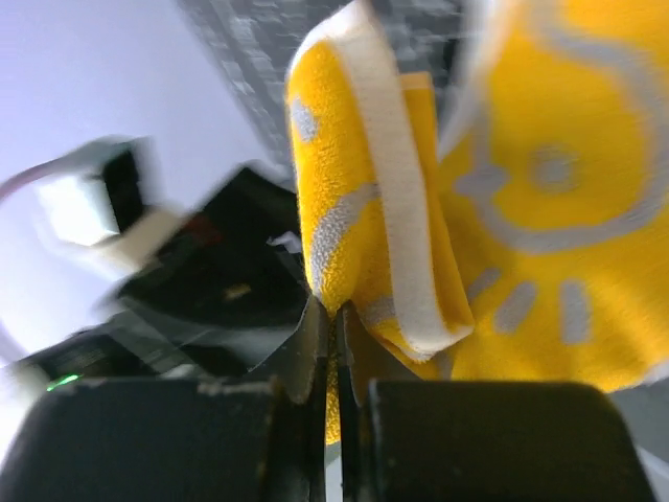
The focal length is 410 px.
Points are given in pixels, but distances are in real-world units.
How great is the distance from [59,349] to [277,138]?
37.3 centimetres

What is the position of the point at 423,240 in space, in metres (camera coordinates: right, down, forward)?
(0.029, -0.005, 0.141)

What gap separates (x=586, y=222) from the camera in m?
0.158

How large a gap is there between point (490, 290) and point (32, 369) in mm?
234

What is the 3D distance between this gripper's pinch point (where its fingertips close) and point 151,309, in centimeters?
8.2

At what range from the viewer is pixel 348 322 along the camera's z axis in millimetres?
116

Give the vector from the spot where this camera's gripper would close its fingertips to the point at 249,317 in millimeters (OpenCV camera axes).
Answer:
(-39, 9, 35)

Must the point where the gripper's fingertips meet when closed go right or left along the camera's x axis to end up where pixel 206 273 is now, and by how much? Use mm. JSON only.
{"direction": "left", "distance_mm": 74}

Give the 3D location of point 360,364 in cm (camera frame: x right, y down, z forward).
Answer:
(0.5, 2.3, 8.6)

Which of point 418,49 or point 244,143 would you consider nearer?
point 418,49

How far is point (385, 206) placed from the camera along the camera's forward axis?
13.9 centimetres

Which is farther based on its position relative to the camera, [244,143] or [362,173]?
[244,143]

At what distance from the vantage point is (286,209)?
0.860ft

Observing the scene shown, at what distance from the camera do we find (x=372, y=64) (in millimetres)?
133

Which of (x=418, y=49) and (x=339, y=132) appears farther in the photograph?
(x=418, y=49)

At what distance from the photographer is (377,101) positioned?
0.133m

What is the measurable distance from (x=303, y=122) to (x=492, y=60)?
0.078 m

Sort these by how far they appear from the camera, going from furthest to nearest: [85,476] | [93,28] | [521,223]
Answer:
[93,28], [521,223], [85,476]

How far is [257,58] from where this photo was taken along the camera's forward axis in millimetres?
395

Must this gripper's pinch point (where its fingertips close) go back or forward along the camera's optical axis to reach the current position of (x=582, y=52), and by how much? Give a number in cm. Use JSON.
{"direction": "back", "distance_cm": 2.3}

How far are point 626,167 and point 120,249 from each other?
0.227 m

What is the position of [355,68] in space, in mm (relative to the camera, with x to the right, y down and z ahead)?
(6, -61, 132)

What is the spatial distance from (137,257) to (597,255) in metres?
0.215

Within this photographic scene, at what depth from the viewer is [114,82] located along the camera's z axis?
0.596 metres

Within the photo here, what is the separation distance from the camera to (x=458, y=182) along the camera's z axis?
0.185 meters

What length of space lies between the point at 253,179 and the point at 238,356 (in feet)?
0.384

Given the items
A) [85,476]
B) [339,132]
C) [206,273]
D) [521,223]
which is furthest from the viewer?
[206,273]
